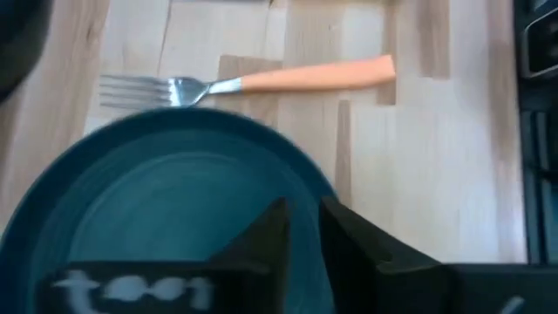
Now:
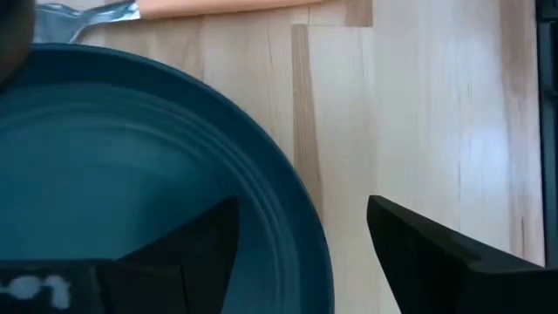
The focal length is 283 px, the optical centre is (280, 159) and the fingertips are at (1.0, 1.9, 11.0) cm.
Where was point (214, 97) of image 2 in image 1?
[279, 137]
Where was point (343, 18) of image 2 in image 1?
[375, 99]
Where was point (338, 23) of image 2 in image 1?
[372, 101]
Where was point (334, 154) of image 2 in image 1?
[363, 196]
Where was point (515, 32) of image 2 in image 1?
[503, 117]
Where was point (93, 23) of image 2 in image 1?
[211, 92]
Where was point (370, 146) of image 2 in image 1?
[390, 192]
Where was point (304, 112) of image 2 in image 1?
[343, 162]
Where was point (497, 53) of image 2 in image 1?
[488, 129]
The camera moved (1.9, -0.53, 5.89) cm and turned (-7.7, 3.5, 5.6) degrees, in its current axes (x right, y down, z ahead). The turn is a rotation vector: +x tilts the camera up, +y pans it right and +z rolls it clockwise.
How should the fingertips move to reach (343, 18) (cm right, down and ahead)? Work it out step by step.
Match in image 1: (375, 99)
Lens distortion: small
With the camera's turn undone = (375, 99) rotated by (7.7, -3.5, -5.6) degrees = (351, 51)
Shift in y = 51 - 18 = 33 px
Pixels from centre = 51 - 159 = -108 px
Depth = (focal length · move down - pixels from centre · move ahead) / shift = (283 · (-0.53) - (-108) · 5.89) / 33 = (-149.99 - (-636.12)) / 33 = 486.13 / 33 = 14.7 cm
Right of the camera = (x - centre x) · depth / focal length = (343 - 280) · 14.7 / 283 = 3.3 cm
Down from the camera = (y - centre y) · depth / focal length = (18 - 159) · 14.7 / 283 = -7.3 cm
From the fingertips = (right, down, depth) - fingertips = (3.3, -7.3, 14.7) - (1.0, 1.9, 11.0) = (2.3, -9.2, 3.7) cm
If I closed now, would that point be between the fingertips? no
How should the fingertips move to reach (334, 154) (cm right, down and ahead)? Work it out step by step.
Match in image 1: (363, 196)
Lens distortion: small
With the camera's turn undone = (363, 196) rotated by (7.7, -3.5, -5.6) degrees = (345, 150)
Shift in x = 345 - 334 = 11 px
Pixels from centre = 345 - 280 = 65 px
Depth = (focal length · move right - pixels from centre · move ahead) / shift = (283 · 1.9 - 65 · 5.89) / 11 = (537.7 - 382.85) / 11 = 154.85 / 11 = 14.1 cm
Right of the camera = (x - centre x) · depth / focal length = (334 - 280) · 14.1 / 283 = 2.7 cm
Down from the camera = (y - centre y) · depth / focal length = (154 - 159) · 14.1 / 283 = -0.2 cm
From the fingertips = (right, down, depth) - fingertips = (2.7, -0.2, 14.1) - (1.0, 1.9, 11.0) = (1.7, -2.1, 3.1) cm
If I closed now, would that point be between the fingertips? no
